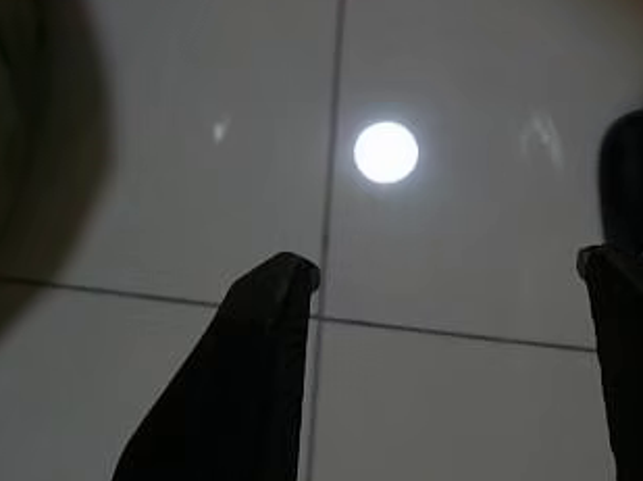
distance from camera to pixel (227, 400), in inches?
The distance between the lens and pixel (227, 400) is 3.1 inches.
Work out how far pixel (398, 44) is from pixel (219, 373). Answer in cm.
The distance of pixel (398, 44) from pixel (219, 373) is about 55.6 centimetres.
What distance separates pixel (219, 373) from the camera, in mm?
In camera coordinates, pixel (219, 373) has a depth of 82 millimetres.
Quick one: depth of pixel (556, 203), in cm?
Looking through the camera, pixel (556, 203) is about 62.0 centimetres away.
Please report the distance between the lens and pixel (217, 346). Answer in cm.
From where the picture was taken, pixel (217, 346) is about 8.6 centimetres away.
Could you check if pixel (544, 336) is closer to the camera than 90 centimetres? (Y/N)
Y
